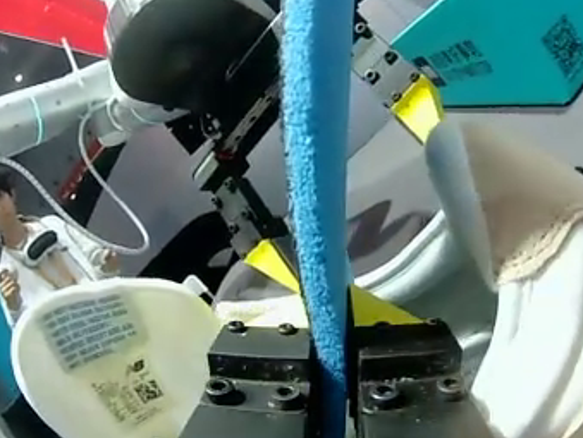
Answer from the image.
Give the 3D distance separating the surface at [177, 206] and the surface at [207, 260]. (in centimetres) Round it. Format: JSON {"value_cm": 45}
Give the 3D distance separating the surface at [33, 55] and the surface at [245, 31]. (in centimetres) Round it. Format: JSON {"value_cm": 673}
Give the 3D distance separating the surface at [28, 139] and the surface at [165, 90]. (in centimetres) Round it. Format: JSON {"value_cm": 50}
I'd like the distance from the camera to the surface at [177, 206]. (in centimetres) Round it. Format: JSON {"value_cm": 263}
